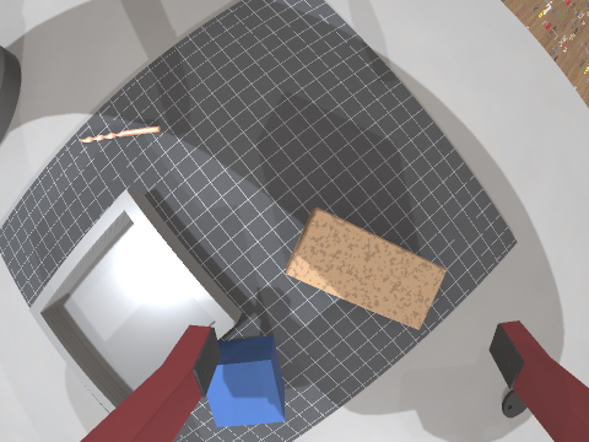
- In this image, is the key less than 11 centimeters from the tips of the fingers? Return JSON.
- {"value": false}
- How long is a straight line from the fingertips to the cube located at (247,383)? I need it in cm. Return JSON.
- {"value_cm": 5.6}
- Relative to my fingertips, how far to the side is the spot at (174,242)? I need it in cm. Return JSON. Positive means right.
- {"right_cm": -8.5}
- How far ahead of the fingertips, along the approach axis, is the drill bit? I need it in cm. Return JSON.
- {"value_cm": 6.8}
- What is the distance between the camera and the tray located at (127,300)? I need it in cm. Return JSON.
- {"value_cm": 14.6}
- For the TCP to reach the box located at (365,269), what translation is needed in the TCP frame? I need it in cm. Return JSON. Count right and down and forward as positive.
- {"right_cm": 0.4, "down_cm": -1.3, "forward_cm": 3.3}
